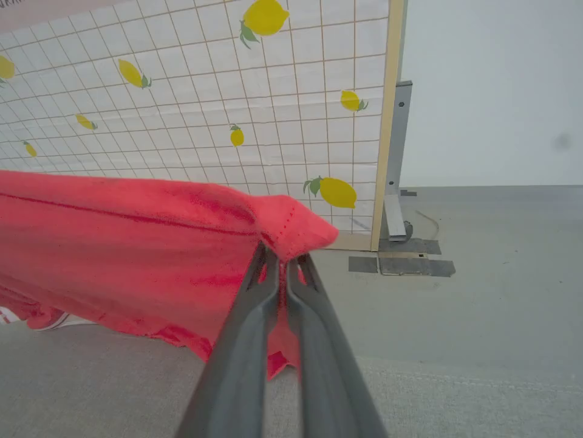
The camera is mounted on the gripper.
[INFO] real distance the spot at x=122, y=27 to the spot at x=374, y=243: 705 millimetres
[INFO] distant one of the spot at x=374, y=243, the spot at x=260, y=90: the spot at x=374, y=243
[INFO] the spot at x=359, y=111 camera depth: 547 millimetres
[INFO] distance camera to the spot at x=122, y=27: 499 millimetres
